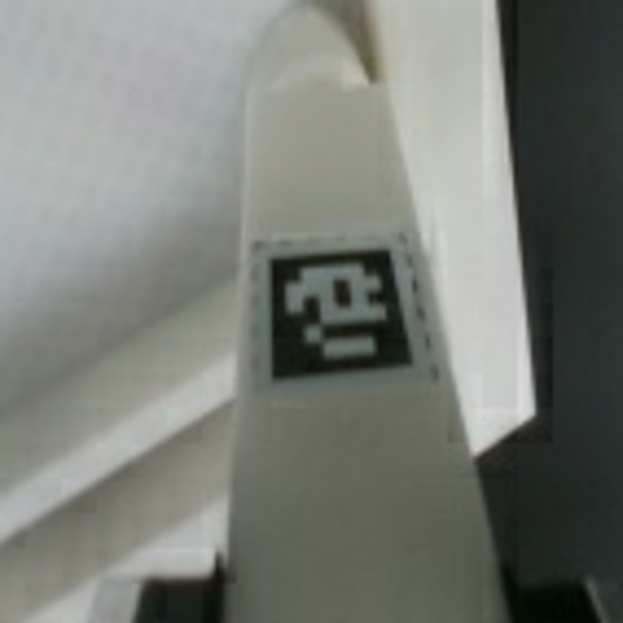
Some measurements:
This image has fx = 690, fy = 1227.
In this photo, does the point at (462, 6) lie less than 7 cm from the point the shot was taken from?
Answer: Nope
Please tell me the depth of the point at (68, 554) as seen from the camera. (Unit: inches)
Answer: 7.4 in
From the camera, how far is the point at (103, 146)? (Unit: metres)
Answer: 0.184 m
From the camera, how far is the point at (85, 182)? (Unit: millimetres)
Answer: 186 mm
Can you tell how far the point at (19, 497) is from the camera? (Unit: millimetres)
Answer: 192 mm
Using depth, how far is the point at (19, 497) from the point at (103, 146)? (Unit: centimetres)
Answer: 5.9 cm
